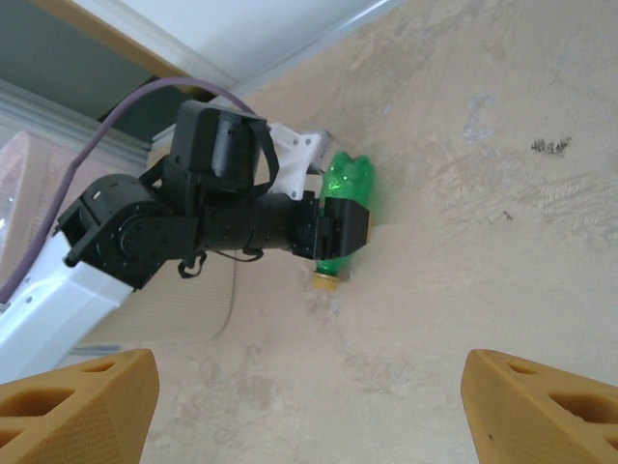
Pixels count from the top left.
Tell me how far into the scene the spot at pixel <113, 420> sits, measured from the camera. (in mm) -> Around 76mm
How far does the camera sit from the spot at pixel <268, 61>? (in mm) -> Around 767mm
Camera-wise, the spot at pixel <432, 209> or the spot at pixel <18, 121>, which is closer? -> The spot at pixel <432, 209>
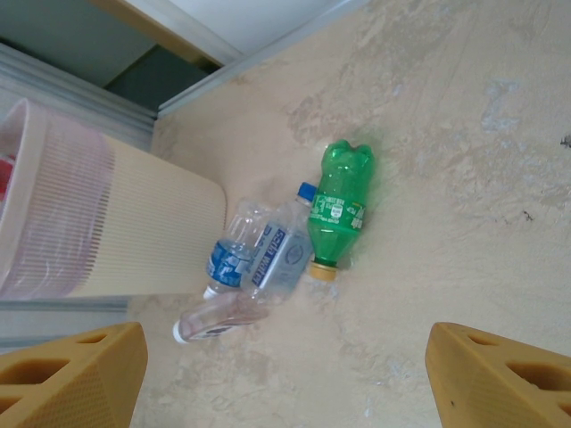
Tell me how far into the scene the spot at pixel <543, 144> sits, measured from the camera. (in mm) -> Around 315mm
How far does the camera sit from the spot at pixel <63, 349>? (in mm) -> Around 75mm
Camera-wise, the spot at pixel <340, 347> or the spot at pixel <426, 383>, which is closer? -> The spot at pixel <426, 383>
